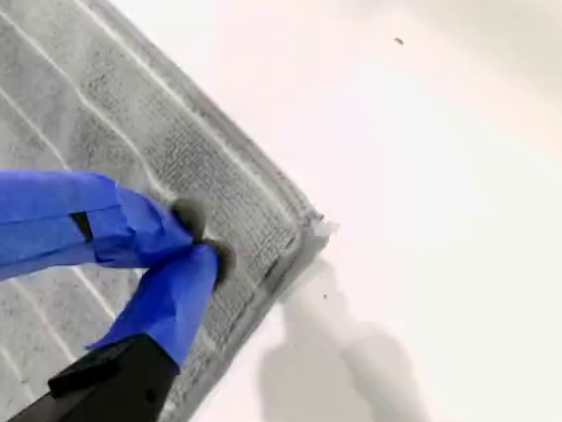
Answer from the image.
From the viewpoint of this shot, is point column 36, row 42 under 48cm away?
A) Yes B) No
A) Yes
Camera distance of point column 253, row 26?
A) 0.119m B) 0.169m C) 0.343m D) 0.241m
B) 0.169m
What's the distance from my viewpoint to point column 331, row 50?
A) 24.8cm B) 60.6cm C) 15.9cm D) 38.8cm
C) 15.9cm
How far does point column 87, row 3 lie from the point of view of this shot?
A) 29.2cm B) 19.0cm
B) 19.0cm
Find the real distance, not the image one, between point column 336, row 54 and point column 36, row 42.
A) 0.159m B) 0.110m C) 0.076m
B) 0.110m
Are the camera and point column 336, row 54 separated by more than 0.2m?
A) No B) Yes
A) No
